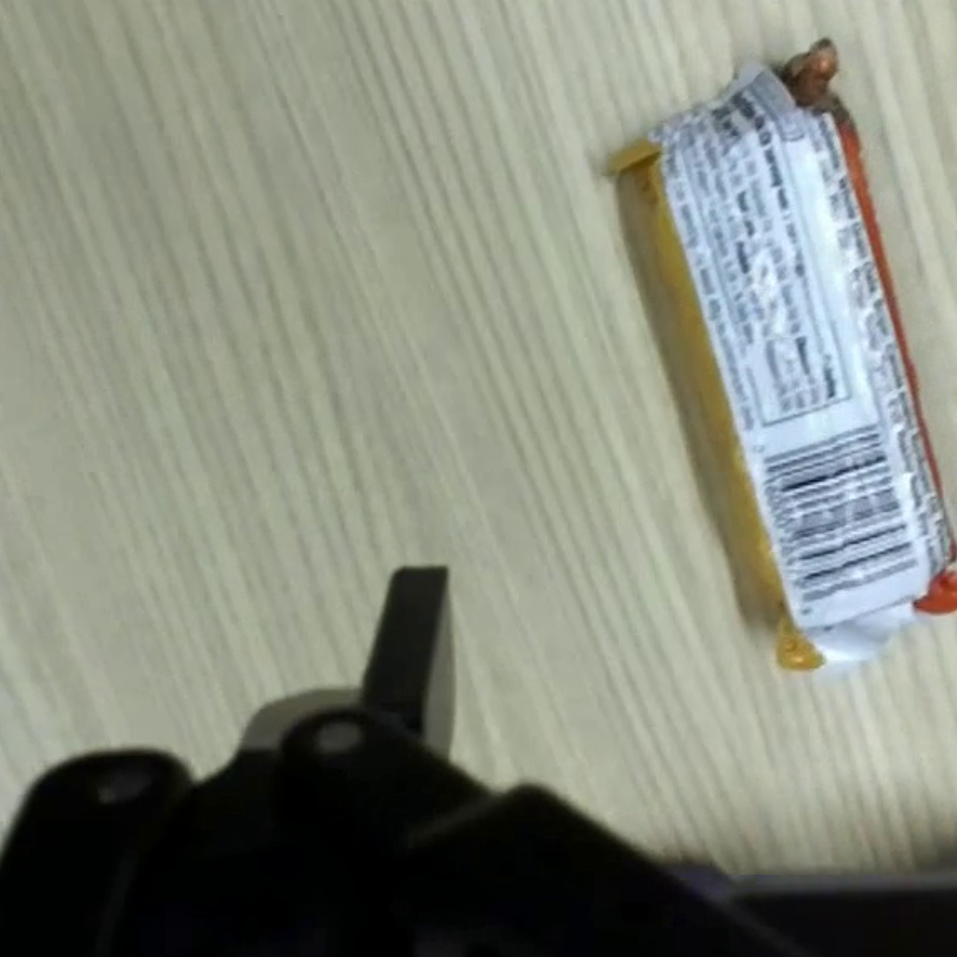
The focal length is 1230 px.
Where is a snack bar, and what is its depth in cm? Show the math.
Pixel: (800, 351)
Endpoints: (718, 96), (880, 641)
Size in the image = √((880 − 718)² + (641 − 96)²) = 569 px
Real size ≈ 11.9 cm
Depth = focal length × real size ÷ size in the image = 1230 × 11.9 ÷ 569 = 25.7 cm
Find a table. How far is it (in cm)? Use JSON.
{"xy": [56, 383], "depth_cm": 25.1}
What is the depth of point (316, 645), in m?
0.27
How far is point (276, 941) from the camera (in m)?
0.10
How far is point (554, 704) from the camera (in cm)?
27.7
